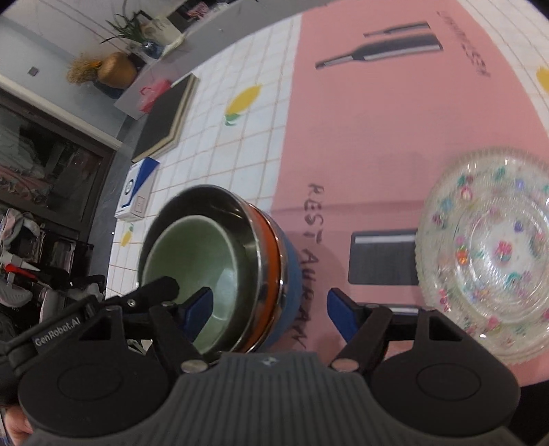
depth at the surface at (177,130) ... 434 mm.
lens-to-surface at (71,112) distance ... 1597 mm.
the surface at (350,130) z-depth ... 236 mm.
